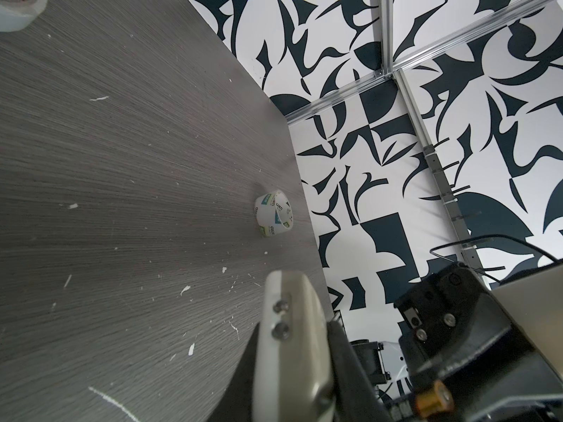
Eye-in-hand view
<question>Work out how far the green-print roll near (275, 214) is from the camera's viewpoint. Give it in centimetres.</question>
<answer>The depth is 47.0 cm.</answer>
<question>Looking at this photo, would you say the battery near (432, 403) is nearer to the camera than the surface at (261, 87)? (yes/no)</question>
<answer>yes</answer>
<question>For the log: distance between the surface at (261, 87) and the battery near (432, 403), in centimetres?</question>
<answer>Approximately 85.6 cm.</answer>
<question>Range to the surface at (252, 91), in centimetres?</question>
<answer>About 67.3 cm from the camera.</answer>
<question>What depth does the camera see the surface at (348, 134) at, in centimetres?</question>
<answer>About 89.0 cm from the camera.</answer>
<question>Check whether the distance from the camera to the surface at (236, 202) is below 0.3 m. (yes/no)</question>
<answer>no</answer>
